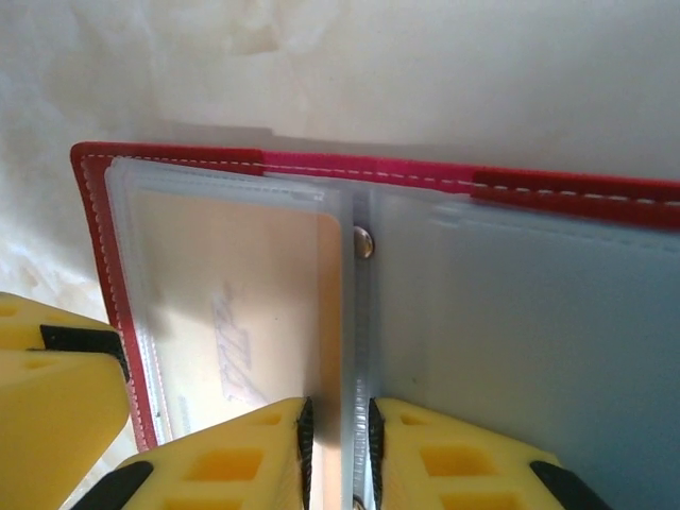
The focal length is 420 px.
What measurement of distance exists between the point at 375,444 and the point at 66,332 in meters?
0.07

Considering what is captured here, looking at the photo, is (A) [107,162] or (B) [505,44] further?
(A) [107,162]

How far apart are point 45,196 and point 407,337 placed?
132 millimetres

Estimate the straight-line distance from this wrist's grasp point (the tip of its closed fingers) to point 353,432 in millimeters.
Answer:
7

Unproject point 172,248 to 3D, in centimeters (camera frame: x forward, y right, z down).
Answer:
(10.8, -4.3, -0.3)

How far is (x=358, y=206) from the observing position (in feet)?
0.26

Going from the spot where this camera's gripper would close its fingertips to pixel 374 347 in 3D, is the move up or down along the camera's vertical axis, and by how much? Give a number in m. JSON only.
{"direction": "up", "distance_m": 0.017}

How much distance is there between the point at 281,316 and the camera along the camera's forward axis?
0.312 ft

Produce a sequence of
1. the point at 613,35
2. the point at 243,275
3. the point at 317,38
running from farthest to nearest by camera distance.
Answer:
the point at 243,275 → the point at 317,38 → the point at 613,35

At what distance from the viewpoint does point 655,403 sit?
6.3 centimetres

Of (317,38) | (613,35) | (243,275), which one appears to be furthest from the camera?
(243,275)

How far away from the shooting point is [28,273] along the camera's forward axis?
16.4 cm

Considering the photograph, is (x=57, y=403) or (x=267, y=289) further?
(x=267, y=289)

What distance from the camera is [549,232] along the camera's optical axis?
2.50 inches

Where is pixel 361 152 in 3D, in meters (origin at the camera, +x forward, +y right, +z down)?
(0.078, 0.004, -0.020)

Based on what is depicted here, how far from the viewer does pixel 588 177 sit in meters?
0.06

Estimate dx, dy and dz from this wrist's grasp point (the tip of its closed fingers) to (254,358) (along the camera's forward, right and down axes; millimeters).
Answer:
(11, -22, -11)

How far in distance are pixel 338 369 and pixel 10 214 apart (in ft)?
0.48

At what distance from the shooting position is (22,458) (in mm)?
67

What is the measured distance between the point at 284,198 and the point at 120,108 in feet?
0.19

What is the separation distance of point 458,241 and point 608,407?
35mm

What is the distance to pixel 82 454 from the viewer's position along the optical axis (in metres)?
0.08

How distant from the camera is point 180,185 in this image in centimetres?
10.0

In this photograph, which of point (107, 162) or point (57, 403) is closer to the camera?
point (57, 403)

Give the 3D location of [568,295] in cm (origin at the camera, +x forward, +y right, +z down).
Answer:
(6.4, 3.6, 0.6)

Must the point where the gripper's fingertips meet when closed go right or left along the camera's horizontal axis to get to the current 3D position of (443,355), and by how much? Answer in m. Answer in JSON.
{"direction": "right", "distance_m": 0.019}

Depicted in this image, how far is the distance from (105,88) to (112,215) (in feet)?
0.11
